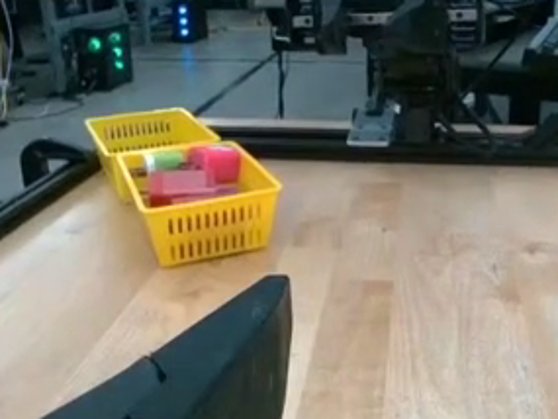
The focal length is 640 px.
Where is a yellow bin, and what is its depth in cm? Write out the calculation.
Pixel: (202, 230)
Edge pixels: (140, 210), (276, 196)
Apparent span = √((276 − 140)² + (210 − 196)²) = 137 px
Real span ≈ 10.4 cm
Depth = focal length × real span ÷ apparent span = 640 × 10.4 ÷ 137 = 48.6 cm
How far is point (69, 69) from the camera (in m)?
4.626
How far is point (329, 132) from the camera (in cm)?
80.0
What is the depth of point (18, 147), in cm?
355.0
